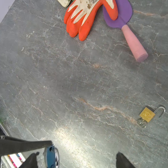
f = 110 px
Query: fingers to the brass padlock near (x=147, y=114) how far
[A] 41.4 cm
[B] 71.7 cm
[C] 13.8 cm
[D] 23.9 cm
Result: [D]
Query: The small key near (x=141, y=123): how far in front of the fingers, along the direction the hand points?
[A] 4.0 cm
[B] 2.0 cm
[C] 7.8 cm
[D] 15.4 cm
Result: [D]
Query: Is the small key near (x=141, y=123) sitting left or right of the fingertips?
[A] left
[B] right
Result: [B]
